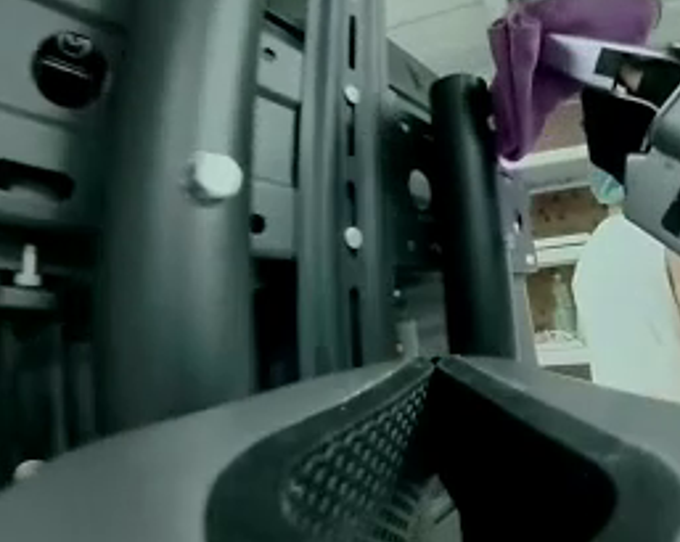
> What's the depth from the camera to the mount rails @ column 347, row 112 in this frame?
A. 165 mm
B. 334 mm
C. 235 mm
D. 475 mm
C
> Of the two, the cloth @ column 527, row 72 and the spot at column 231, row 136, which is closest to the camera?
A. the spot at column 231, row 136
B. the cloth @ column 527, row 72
A
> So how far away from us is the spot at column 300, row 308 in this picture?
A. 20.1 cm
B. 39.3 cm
A
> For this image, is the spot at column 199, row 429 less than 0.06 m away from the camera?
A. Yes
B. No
B
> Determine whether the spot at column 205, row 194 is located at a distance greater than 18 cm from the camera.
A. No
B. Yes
A
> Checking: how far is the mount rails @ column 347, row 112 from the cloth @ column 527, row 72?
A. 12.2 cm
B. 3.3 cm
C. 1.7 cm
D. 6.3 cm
A
